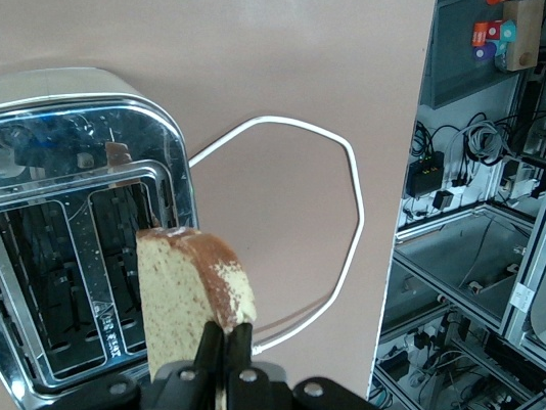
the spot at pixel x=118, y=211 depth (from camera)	255 mm
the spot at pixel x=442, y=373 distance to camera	2550 mm
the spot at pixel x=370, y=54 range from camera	519 mm
